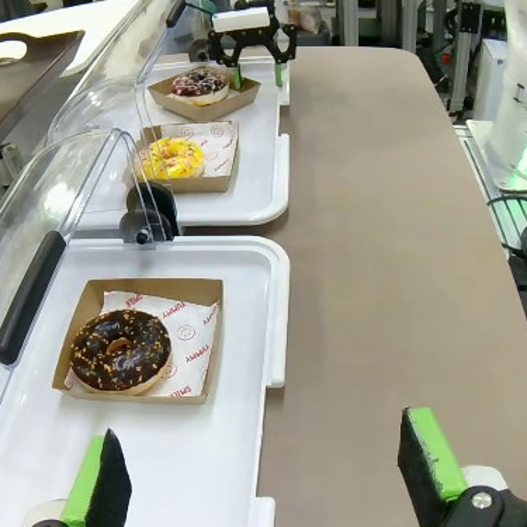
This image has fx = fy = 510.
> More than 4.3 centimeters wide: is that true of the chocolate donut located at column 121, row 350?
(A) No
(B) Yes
(B) Yes
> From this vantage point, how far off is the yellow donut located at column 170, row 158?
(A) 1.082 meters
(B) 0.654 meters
(B) 0.654 meters
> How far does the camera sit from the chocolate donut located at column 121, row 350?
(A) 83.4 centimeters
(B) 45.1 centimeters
(B) 45.1 centimeters
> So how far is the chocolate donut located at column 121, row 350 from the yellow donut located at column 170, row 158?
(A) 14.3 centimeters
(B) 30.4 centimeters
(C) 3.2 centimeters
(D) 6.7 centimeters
(B) 30.4 centimeters
